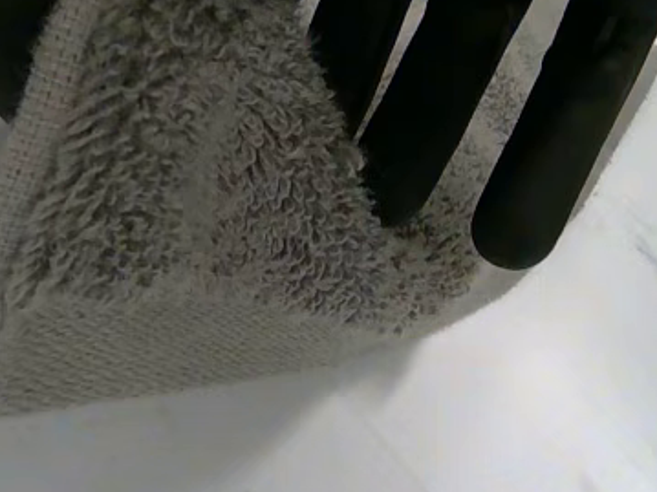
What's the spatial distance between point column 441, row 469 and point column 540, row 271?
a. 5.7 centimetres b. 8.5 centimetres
b
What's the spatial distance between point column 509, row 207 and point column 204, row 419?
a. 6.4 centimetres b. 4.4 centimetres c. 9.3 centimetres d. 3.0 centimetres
a
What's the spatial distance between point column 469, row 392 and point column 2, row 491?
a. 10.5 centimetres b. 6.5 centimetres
a
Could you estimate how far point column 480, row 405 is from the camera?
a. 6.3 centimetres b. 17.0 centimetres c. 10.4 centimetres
b
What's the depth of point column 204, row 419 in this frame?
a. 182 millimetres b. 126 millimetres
b
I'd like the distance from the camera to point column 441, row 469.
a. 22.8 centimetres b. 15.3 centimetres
b
